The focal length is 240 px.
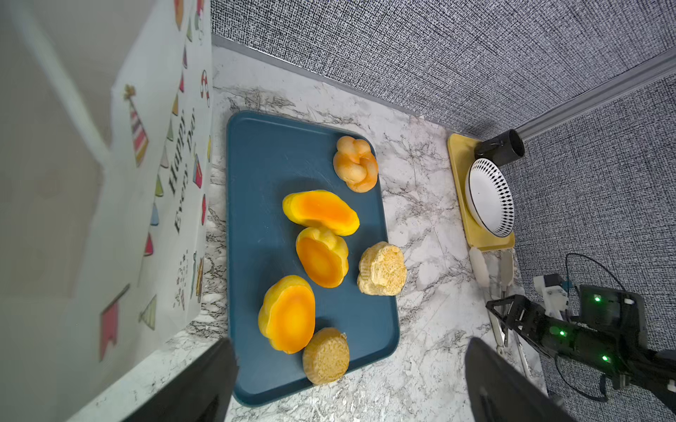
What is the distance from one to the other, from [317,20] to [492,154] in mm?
552

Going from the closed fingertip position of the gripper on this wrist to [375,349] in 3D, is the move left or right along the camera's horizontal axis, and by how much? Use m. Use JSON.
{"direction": "right", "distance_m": 0.052}

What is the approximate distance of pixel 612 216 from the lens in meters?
0.584

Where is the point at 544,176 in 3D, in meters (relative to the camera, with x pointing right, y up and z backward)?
(0.597, 0.106, -0.704)

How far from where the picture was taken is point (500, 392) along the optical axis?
7.2cm

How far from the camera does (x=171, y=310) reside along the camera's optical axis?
0.153 meters

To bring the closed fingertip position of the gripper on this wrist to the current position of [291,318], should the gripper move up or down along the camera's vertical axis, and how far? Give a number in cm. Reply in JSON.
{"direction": "down", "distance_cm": 6.7}

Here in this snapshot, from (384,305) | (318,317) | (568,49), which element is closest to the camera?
(318,317)

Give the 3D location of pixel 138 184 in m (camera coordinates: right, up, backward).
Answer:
(-0.081, 0.011, -0.092)

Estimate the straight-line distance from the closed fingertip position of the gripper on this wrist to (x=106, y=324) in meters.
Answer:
0.080

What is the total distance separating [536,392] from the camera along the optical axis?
6.6 centimetres

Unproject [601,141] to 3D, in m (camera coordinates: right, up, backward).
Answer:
(0.660, 0.176, -0.605)

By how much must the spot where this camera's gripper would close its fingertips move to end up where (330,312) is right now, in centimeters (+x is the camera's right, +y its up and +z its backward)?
(-2.1, -9.3, -27.2)

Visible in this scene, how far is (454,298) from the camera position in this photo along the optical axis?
1.728 ft

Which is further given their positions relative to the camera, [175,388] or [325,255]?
[325,255]

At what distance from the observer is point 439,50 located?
1.554 feet

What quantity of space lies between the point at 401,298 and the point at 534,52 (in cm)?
55.4

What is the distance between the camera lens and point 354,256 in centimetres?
41.1

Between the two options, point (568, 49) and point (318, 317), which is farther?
point (568, 49)

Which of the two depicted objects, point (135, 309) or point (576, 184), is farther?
point (576, 184)

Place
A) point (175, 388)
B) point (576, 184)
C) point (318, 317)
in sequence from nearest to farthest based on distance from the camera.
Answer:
point (175, 388)
point (318, 317)
point (576, 184)

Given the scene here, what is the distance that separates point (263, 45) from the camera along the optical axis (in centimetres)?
42.0

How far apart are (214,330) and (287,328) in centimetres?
9.3

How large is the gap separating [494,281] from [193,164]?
0.684 m

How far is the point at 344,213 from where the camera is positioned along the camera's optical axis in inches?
14.45

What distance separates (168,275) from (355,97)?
0.460 m

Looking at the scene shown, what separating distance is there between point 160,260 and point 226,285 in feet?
0.630
